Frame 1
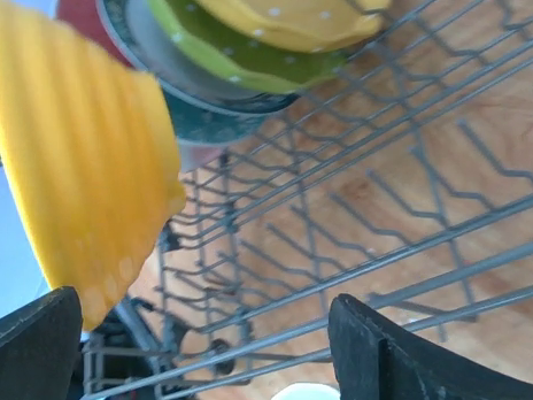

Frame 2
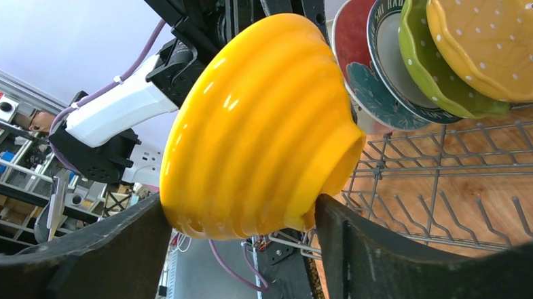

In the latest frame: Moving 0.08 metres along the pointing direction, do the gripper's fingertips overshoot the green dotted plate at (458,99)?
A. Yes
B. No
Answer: B
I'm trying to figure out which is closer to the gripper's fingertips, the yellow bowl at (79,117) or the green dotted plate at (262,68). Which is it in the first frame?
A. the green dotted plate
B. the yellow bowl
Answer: B
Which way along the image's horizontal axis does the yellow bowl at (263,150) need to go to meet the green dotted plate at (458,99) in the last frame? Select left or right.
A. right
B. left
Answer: A
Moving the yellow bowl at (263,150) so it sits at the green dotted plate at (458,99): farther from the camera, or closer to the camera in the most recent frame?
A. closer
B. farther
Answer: B
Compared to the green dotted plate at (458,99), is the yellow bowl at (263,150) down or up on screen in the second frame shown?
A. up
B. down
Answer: B
